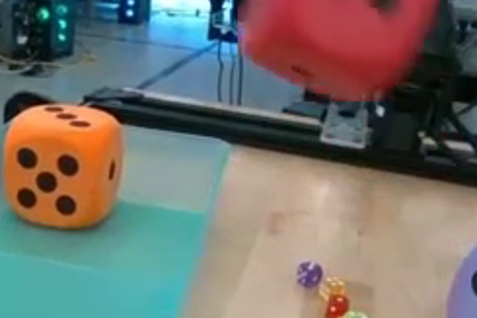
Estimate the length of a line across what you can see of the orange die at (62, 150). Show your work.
Real size: about 9.4 cm
Opposite edges: (62, 106), (62, 227)
Size in pixels = 227 - 106 = 121 px
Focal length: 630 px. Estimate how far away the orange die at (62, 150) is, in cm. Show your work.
Depth = focal length * real size / size in pixels = 630 * 9.4 / 121 = 48.9 cm
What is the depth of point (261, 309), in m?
0.421
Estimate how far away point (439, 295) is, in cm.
45.9
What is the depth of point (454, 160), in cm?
68.7
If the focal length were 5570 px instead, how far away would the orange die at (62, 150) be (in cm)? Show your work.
Depth = focal length * real size / size in pixels = 5570 * 9.4 / 121 = 432.7 cm
